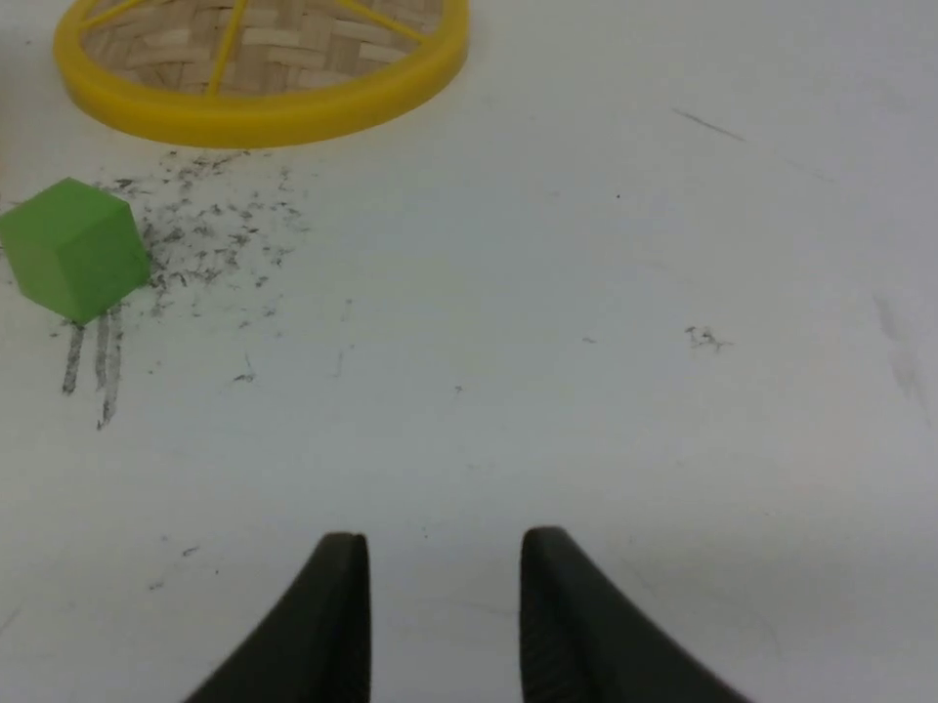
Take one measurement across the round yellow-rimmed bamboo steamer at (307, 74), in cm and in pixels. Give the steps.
Actual size ≈ 19.3 cm
Endpoints: (63, 74), (455, 74)
Size in pixels = 455 - 63 = 392 px
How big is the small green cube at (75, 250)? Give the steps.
Actual size ≈ 4.8 cm
Endpoints: (45, 190), (106, 310)
Size in pixels = √((106 - 45)² + (310 - 190)²) = 135 px
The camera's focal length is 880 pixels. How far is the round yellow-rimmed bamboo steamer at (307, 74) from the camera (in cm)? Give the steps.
Distance from the camera = focal length · actual size / size in pixels = 880 · 19.3 / 392 = 43.3 cm
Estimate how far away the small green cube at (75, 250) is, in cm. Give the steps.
Distance from the camera = focal length · actual size / size in pixels = 880 · 4.8 / 135 = 31.3 cm
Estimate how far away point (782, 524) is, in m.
0.26
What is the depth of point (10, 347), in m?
0.32
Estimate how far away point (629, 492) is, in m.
0.27
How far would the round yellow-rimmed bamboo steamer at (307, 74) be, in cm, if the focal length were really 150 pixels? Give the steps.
Distance from the camera = focal length · actual size / size in pixels = 150 · 19.3 / 392 = 7.4 cm
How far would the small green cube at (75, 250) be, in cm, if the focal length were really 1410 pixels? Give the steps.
Distance from the camera = focal length · actual size / size in pixels = 1410 · 4.8 / 135 = 50.1 cm
